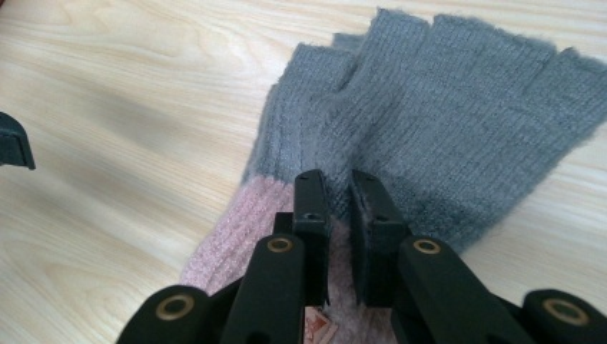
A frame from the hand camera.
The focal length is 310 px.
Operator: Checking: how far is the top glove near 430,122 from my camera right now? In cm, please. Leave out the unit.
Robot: 12.6
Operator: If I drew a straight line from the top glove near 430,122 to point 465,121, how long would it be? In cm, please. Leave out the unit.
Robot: 1.3
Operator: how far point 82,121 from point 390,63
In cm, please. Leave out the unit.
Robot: 21.7
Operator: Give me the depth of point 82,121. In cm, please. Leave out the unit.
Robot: 22.4
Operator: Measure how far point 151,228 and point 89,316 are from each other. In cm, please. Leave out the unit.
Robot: 6.3
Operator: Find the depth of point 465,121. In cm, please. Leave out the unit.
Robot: 12.1
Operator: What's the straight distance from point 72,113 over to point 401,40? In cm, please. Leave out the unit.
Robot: 23.3
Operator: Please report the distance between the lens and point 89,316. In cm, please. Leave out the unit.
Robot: 18.4
